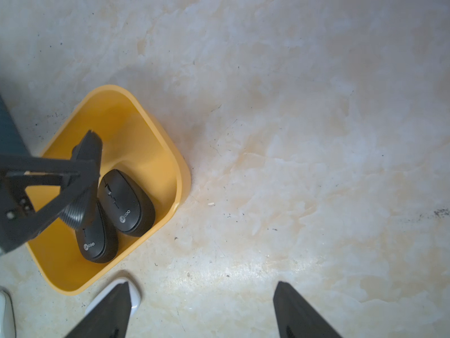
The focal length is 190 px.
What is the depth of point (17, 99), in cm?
33.1
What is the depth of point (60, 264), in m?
0.262
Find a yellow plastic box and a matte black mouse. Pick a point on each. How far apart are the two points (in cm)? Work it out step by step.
Yellow plastic box: at (141, 151), depth: about 27.0 cm
Matte black mouse: at (126, 203), depth: about 24.8 cm
Difference in the image plane: about 6.6 cm
Depth difference = 27.0 - 24.8 = 2.2 cm
Distance = sqrt(difference in the image plane^2 + depth difference^2) = sqrt(6.6^2 + 2.2^2) = 7.0 cm
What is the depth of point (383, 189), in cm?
19.6
